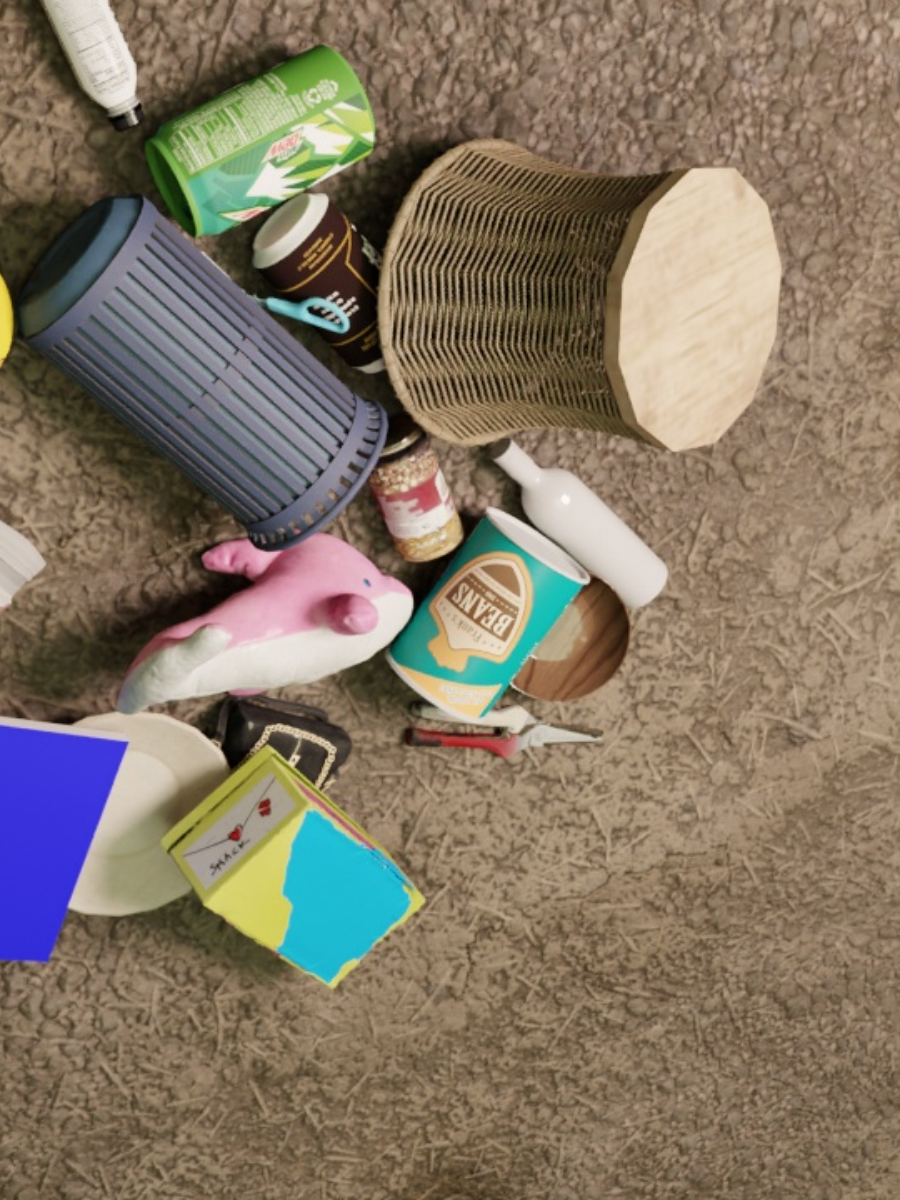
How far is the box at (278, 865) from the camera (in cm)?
125.2
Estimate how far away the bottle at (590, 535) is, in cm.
127.0
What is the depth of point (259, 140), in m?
1.02
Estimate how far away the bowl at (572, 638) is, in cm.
130.3
